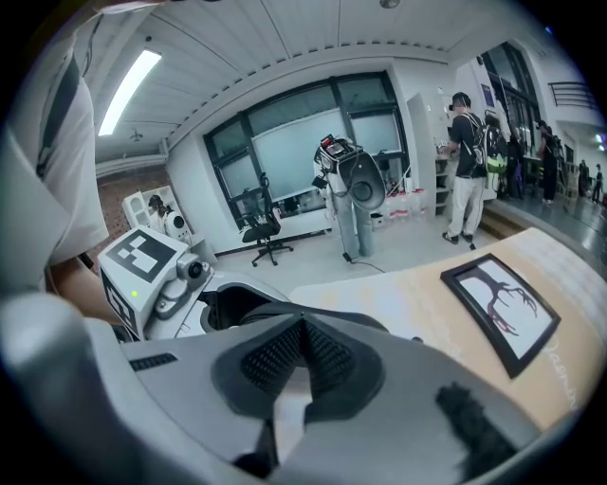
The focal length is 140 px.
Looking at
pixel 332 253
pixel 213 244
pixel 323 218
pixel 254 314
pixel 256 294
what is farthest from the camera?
pixel 213 244

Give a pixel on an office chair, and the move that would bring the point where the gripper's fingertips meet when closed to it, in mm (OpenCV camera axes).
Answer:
(264,237), offset (-564, -141, 1820)

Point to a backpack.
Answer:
(490, 150)

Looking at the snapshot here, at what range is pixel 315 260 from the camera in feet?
5.896

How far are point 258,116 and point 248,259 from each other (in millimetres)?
2564

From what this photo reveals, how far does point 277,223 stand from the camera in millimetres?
2058

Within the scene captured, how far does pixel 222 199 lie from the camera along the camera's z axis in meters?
2.439

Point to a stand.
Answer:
[348, 194]

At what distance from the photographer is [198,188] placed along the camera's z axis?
2286 mm

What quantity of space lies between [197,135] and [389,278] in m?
3.535

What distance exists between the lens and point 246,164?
2347 millimetres

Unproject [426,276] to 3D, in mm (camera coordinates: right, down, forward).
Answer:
(229, 62, 220)

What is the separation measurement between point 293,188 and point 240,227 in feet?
4.216

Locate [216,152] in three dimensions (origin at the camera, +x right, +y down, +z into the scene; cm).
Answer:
(-178.1, -182.5, 231.2)

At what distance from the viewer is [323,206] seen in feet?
8.422

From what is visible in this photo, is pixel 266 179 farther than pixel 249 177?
No

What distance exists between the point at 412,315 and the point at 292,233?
7.837 ft

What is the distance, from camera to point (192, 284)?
117 millimetres

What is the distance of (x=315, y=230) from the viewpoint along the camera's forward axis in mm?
2429

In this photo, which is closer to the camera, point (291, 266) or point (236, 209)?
point (291, 266)
